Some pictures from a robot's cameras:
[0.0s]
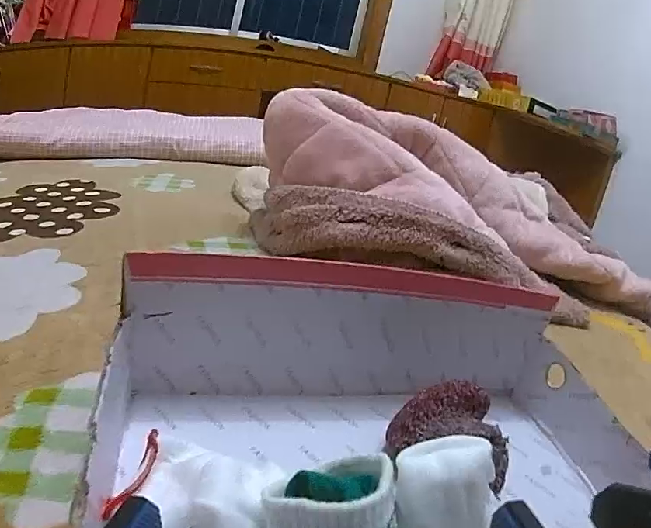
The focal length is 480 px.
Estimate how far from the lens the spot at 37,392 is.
approx. 245 mm

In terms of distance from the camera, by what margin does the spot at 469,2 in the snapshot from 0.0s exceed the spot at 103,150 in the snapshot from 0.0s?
approx. 1549 mm

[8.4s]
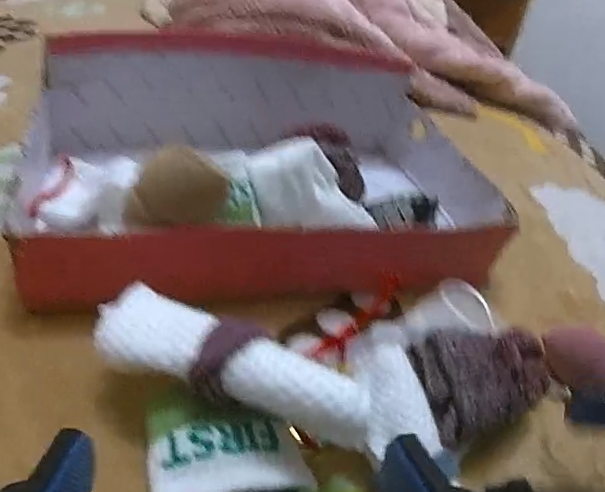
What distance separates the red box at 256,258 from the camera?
approx. 222 mm

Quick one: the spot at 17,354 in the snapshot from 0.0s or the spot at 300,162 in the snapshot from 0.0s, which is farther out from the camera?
the spot at 300,162 in the snapshot from 0.0s

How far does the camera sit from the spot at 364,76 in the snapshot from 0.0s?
approx. 2247 mm

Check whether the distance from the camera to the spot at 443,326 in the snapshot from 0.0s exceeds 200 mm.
yes

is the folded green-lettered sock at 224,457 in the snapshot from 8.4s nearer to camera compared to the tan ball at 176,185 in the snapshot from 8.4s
yes

